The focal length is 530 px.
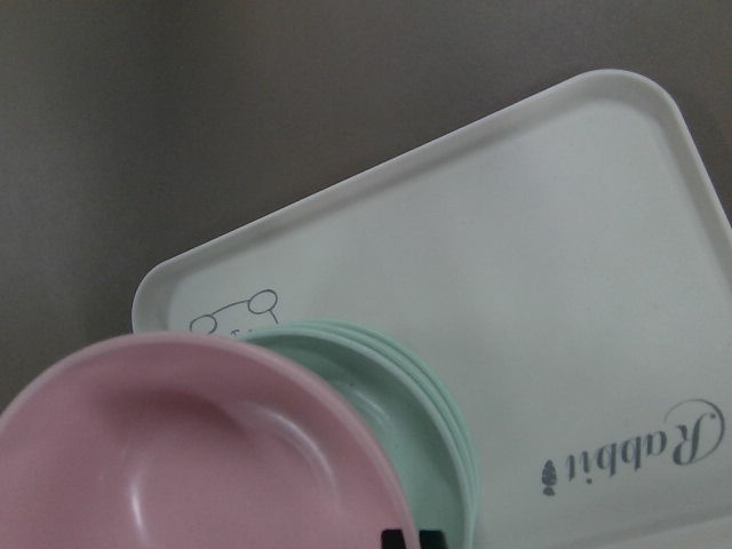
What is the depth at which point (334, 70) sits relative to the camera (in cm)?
29.0

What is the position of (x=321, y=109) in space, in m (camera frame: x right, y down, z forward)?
(-0.025, -0.090, 0.292)

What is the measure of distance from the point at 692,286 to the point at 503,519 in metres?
0.144

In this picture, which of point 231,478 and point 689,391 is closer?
point 231,478

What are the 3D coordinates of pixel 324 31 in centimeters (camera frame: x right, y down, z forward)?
(-2.4, -13.3, 29.2)

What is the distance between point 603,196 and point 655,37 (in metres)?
0.077

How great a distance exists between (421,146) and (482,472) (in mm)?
168

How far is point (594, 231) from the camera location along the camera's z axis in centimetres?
25.2

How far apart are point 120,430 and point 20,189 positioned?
24.7 cm

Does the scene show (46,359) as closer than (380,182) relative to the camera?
No

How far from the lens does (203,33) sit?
314 millimetres

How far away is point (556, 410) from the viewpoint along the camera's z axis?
25.7 centimetres

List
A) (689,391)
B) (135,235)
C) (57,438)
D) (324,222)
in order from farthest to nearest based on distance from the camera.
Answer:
(135,235), (324,222), (689,391), (57,438)

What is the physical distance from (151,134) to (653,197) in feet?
0.920

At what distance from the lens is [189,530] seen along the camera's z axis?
0.187 metres

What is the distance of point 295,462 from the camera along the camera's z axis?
0.187 meters

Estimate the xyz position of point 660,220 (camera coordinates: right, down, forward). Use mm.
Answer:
(136, -24, 244)

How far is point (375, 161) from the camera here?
0.284m

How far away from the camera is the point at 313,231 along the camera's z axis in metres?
0.291

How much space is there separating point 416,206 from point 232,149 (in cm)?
11.5

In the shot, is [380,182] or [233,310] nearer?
[380,182]

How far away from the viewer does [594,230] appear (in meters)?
0.252

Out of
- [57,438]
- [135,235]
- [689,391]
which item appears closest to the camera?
[57,438]
